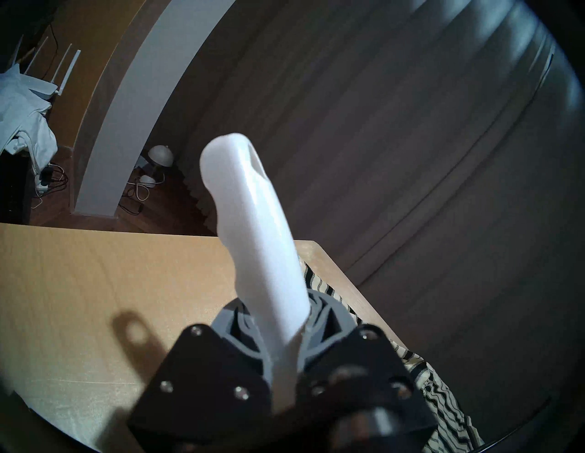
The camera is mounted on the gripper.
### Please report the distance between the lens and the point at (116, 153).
34.4 inches

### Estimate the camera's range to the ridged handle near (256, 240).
3.5 inches

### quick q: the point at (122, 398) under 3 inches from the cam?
No

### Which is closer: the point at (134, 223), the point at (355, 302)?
The point at (355, 302)

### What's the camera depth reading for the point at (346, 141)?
44.0 inches

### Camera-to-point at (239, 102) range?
61.2 inches

